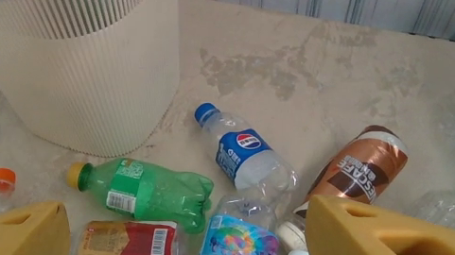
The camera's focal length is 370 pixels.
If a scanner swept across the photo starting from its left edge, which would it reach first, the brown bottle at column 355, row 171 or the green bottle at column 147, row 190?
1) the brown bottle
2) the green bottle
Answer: 2)
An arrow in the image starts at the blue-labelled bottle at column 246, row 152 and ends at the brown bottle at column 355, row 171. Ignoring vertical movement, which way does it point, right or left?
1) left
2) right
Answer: 2)
